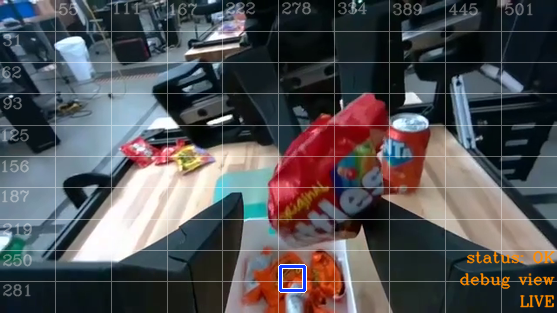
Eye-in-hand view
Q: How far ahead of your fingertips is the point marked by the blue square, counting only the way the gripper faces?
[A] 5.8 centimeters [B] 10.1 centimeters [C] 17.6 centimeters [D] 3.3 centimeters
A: C
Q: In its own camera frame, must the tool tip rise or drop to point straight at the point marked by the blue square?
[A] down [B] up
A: A
